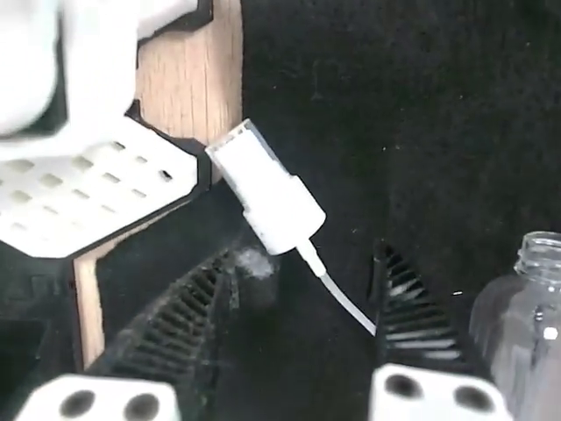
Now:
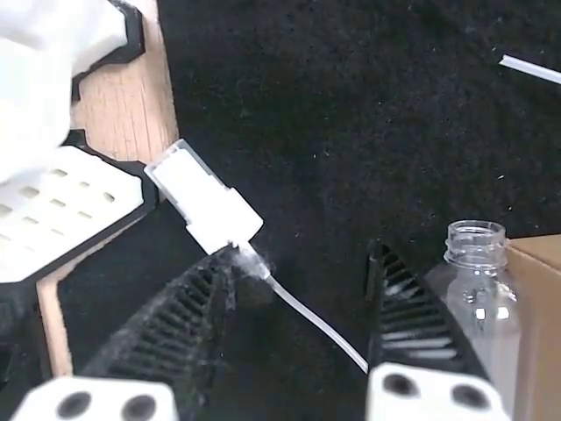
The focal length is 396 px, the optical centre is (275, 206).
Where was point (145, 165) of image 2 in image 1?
[203, 144]
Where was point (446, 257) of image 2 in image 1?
[517, 268]
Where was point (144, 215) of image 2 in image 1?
[195, 196]
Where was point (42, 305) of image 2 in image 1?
[79, 283]
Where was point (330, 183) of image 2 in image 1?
[396, 179]
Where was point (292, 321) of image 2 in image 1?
[338, 320]
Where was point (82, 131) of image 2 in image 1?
[137, 101]
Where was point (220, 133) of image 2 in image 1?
[286, 116]
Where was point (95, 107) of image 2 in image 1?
[153, 76]
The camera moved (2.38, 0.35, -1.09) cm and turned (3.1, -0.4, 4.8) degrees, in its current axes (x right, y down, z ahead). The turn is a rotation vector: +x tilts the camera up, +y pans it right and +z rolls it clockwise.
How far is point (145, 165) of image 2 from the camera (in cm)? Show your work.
Same point in image 1: (203, 144)
Lens distortion: small
Without the rotation = (203, 144) rotated by (-3.1, 0.4, -4.8) degrees = (202, 172)
Parallax in x = 202 - 145 = 57 px
Pixels from centre = 202 - 275 = -73 px
Depth = (focal length * move right - pixels from centre * move ahead) / parallax = (396 * 2.38 - (-73) * (-1.09)) / 57 = (942.48 - 79.57) / 57 = 862.91 / 57 = 15.1 cm
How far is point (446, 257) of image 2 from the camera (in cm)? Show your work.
Same point in image 1: (517, 268)
Lens distortion: small
Without the rotation = (517, 268) rotated by (-3.1, 0.4, -4.8) degrees = (528, 269)
Parallax in x = 528 - 446 = 82 px
Pixels from centre = 528 - 275 = 253 px
Depth = (focal length * move right - pixels from centre * move ahead) / parallax = (396 * 2.38 - 253 * (-1.09)) / 82 = (942.48 - (-275.77)) / 82 = 1218.25 / 82 = 14.9 cm
